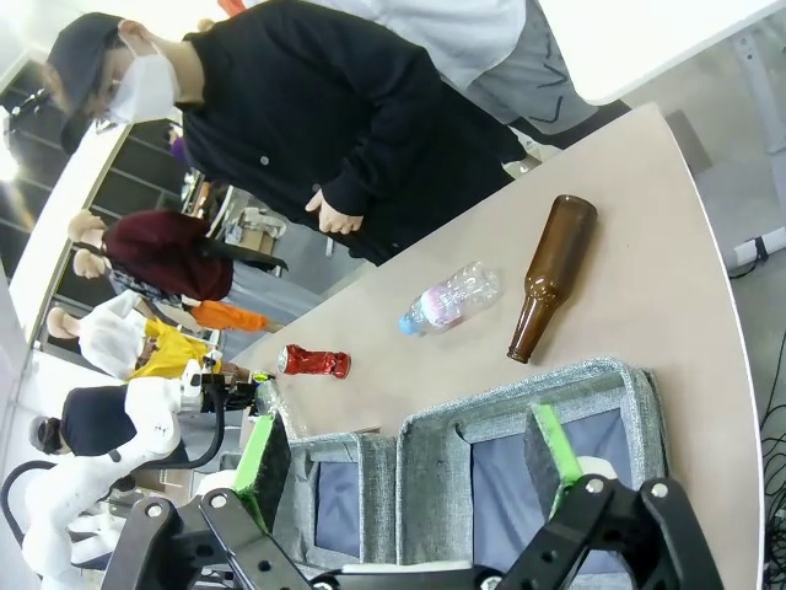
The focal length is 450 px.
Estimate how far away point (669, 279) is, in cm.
39.1
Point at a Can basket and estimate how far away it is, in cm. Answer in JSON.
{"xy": [614, 370], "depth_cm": 33.6}
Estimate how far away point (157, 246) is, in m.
1.863
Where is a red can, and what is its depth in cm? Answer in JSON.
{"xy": [313, 359], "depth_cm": 79.1}
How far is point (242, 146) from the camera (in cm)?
71.4
